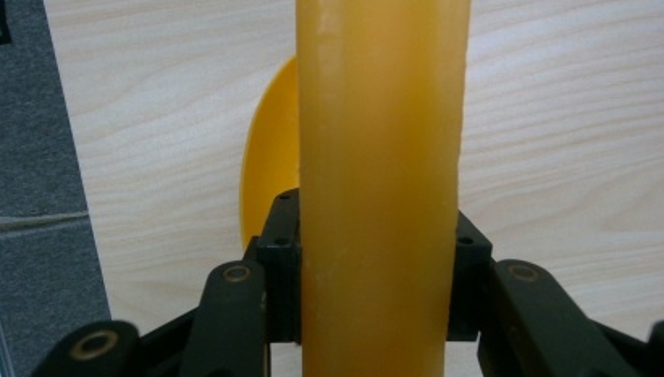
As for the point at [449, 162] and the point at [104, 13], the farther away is the point at [104, 13].
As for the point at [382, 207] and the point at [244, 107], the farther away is the point at [244, 107].
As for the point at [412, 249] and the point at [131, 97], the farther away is the point at [131, 97].
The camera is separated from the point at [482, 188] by 7.9 inches.
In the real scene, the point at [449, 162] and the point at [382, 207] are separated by 0.6 inches, point to point.
